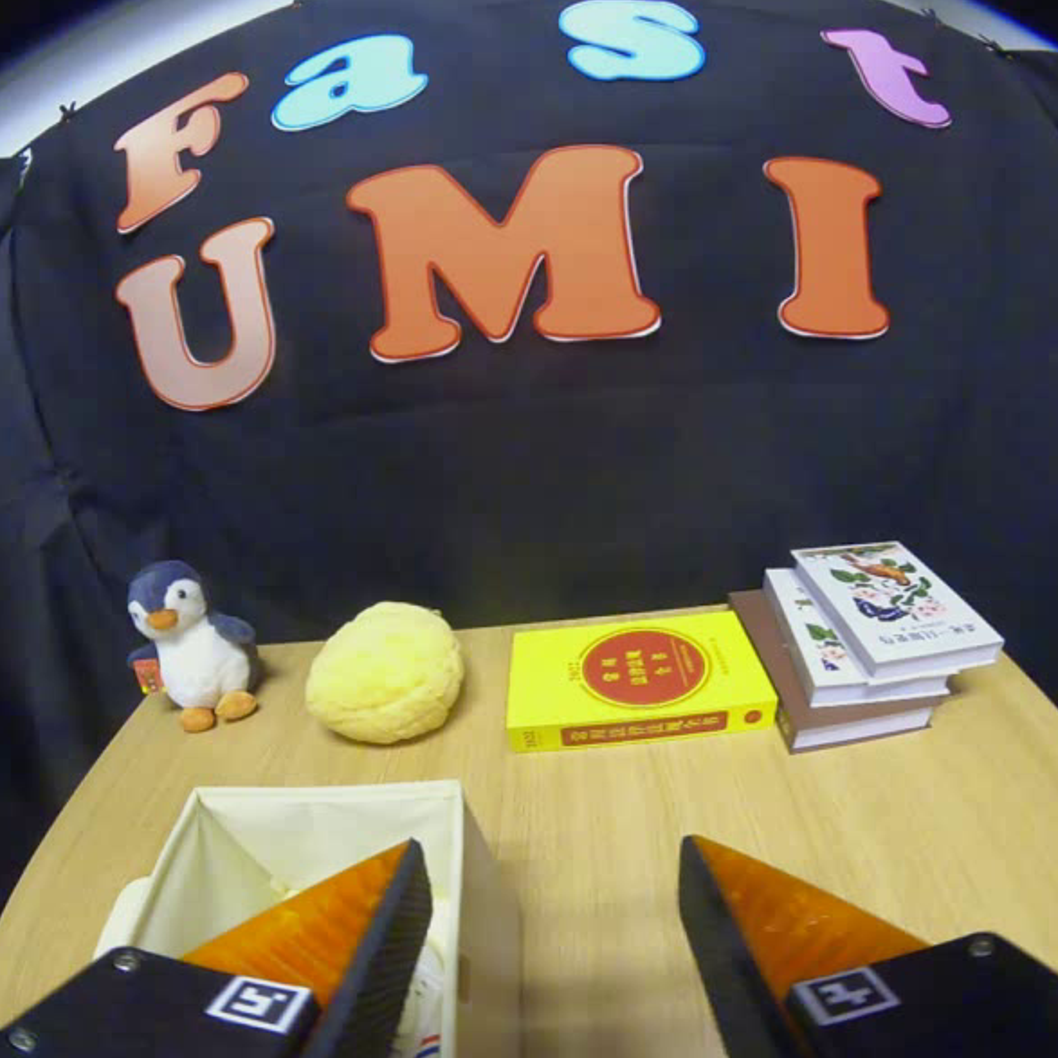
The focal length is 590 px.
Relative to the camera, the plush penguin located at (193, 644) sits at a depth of 600 millimetres.
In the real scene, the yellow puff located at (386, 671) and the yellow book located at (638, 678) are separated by 242 millimetres, point to point.
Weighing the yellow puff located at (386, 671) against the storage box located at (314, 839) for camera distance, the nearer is the storage box.
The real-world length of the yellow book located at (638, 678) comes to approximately 254 millimetres.
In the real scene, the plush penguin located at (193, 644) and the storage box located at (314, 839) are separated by 394 millimetres, point to point.
